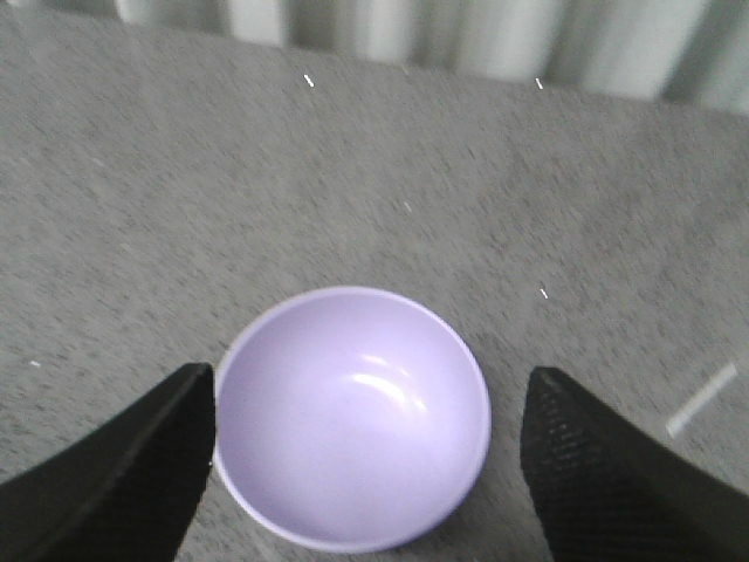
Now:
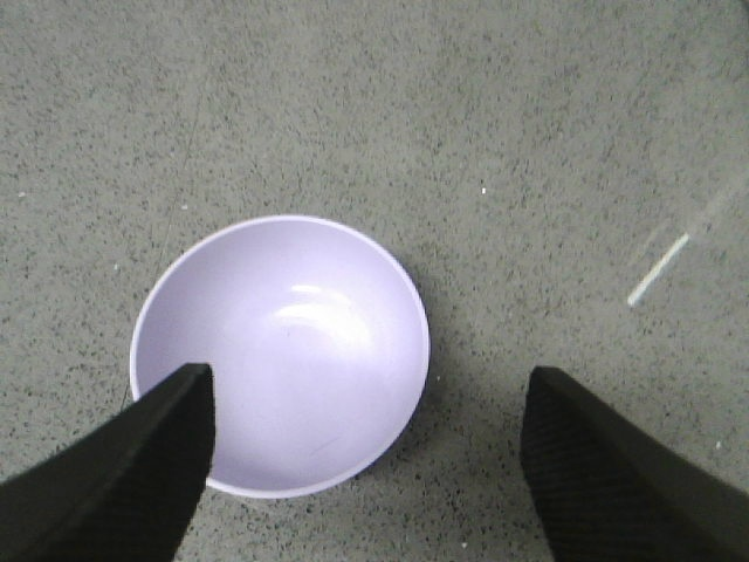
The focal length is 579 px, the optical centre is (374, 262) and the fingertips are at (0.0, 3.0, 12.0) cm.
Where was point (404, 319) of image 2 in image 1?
[463, 400]
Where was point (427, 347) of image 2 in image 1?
[485, 427]
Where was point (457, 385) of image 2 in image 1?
[506, 475]
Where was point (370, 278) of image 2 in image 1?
[435, 355]
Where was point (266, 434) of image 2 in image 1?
[321, 494]
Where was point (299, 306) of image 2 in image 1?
[363, 376]
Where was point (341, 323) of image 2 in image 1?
[400, 398]
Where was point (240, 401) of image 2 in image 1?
[300, 459]
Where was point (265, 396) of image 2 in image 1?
[322, 458]
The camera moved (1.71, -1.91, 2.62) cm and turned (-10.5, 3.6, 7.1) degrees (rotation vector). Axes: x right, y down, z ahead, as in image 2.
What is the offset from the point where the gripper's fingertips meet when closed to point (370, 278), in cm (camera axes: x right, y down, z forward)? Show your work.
In image 1: (435, 355)
Lens distortion: small
Corrected for the turn = (435, 355) rotated by (10.5, -3.6, -7.1) degrees = (402, 242)
Disparity in y = 242 - 278 = -36 px
Pixels from centre = 242 - 262 = -20 px
Depth = (focal length * move down - pixels from centre * move ahead) / disparity = (579 * (-1.91) - (-20) * 2.62) / (-36) = (-1105.89 - (-52.4)) / (-36) = -1053.49 / (-36) = 29.3 cm
Right of the camera = (x - centre x) * depth / focal length = (370 - 374) * 29.3 / 579 = -0.2 cm
Down from the camera = (y - centre y) * depth / focal length = (278 - 262) * 29.3 / 579 = 0.8 cm
From the fingertips = (right, down, depth) - fingertips = (-0.2, 0.8, 29.3) - (0.0, 3.0, 12.0) = (-0.2, -2.2, 17.3) cm
Would the fingertips close on that exact spot? no
